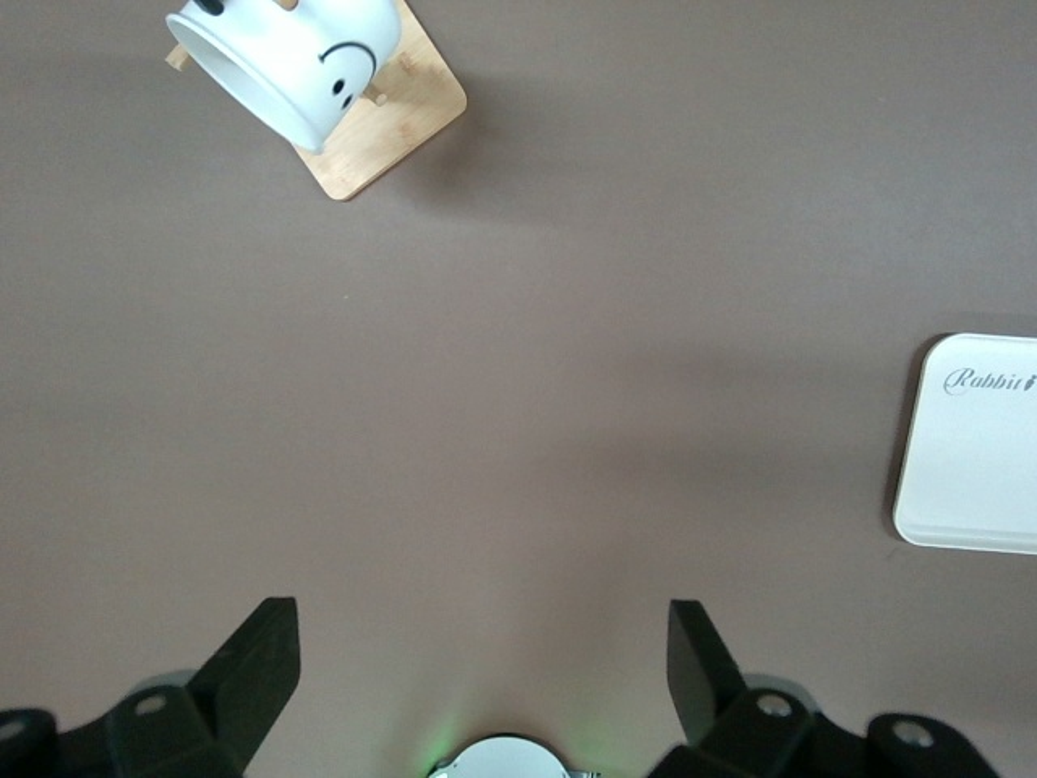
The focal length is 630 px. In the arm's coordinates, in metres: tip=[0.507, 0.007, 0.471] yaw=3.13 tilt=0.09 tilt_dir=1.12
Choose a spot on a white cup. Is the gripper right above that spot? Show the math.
White cup: at (297, 65)
Going straight down, the gripper lands at: (532, 375)
Error right in the image ≈ -0.107 m
Error up in the image ≈ 0.201 m
Image right, in the arm's axes = (cos(yaw), sin(yaw)) = (cos(3.13), sin(3.13)) = (-1.000, 0.012)
Image up, in the arm's axes = (-sin(yaw), cos(yaw)) = (-0.012, -1.000)
Move = error right · image right + error up · image up = -0.107 · (-1.000, 0.012) + 0.201 · (-0.012, -1.000) = (0.105, -0.202) m
Target = tip + move = (0.507, 0.007) + (0.105, -0.202) = (0.612, -0.195) m
Length of the move = √(0.105² + (-0.202)²) = 0.228 m
Lined up (within 0.02 m)? 0.228 ≥ 0.02, so no
